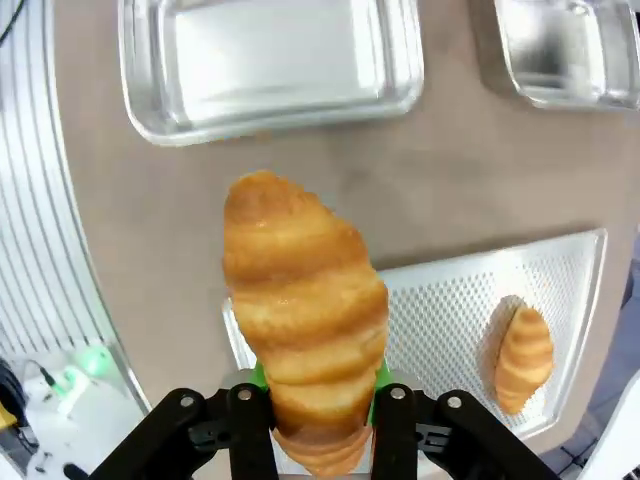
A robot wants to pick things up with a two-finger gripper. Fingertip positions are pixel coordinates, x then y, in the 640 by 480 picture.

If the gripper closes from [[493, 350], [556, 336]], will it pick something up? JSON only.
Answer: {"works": true}

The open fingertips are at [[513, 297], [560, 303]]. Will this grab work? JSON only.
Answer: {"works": false, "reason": "slips"}

